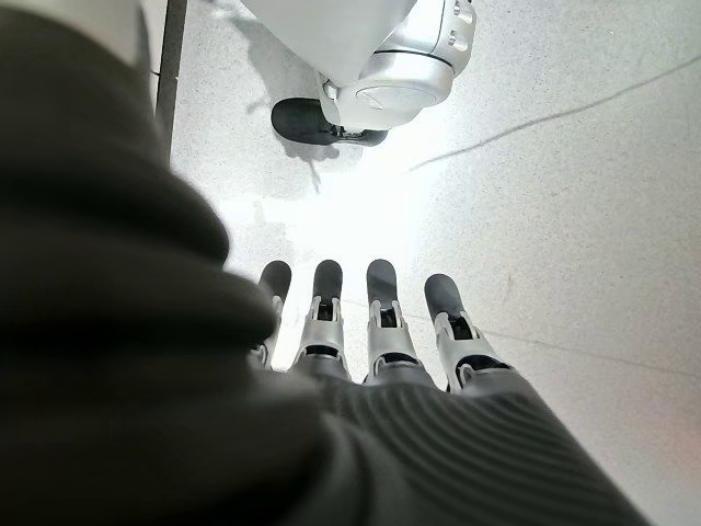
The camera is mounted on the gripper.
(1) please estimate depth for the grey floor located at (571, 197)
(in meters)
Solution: approximately 0.546 meters
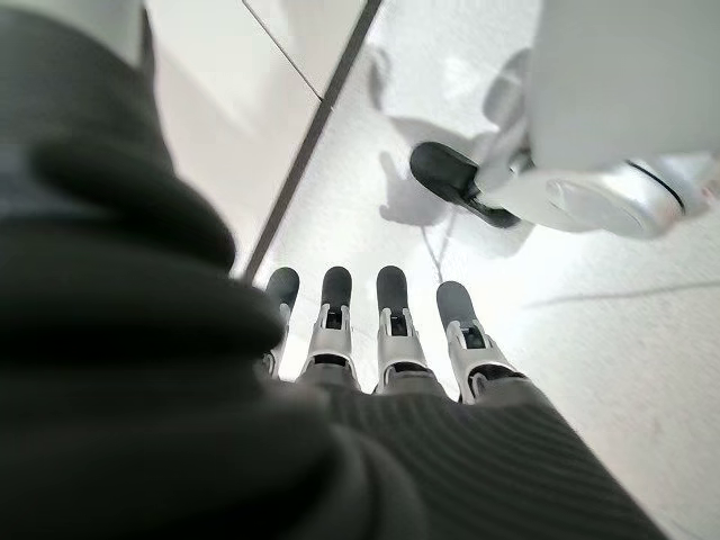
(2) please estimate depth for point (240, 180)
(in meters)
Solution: approximately 0.420 meters
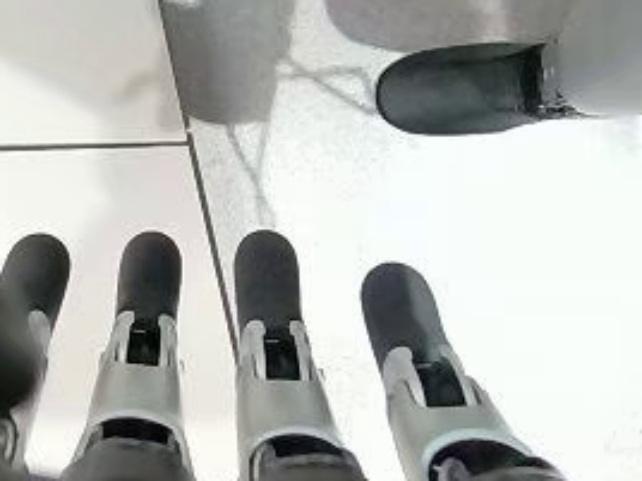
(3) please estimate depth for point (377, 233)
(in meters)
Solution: approximately 0.615 meters
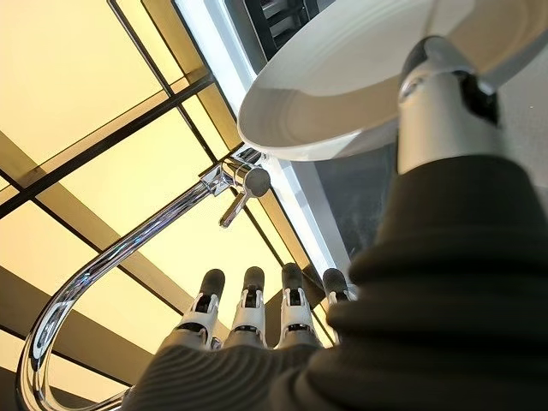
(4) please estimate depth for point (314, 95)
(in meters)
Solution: approximately 0.224 meters
